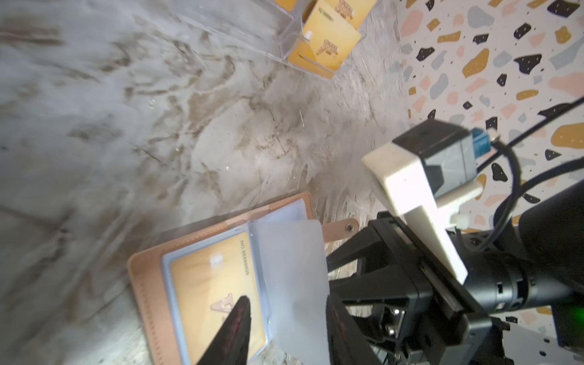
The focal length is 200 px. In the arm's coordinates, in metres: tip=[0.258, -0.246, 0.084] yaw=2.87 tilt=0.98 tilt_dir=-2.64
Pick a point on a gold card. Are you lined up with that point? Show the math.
Gold card: at (213, 274)
Going straight down, the gripper lands at: (218, 280)
Offset right in the image ≈ -0.004 m
Offset up in the image ≈ 0.005 m
Image right, in the arm's axes = (cos(yaw), sin(yaw)) = (cos(2.87), sin(2.87)) = (-0.963, 0.268)
Image up, in the arm's axes = (-sin(yaw), cos(yaw)) = (-0.268, -0.963)
Move = offset right · image right + offset up · image up = -0.004 · (-0.963, 0.268) + 0.005 · (-0.268, -0.963) = (0.003, -0.006) m
Goal = tip + move = (0.258, -0.246) + (0.003, -0.006) = (0.261, -0.252) m
Length of the move = √(0.003² + (-0.006)²) = 0.007 m
Lined up (within 0.02 m)? 0.007 < 0.02, so yes
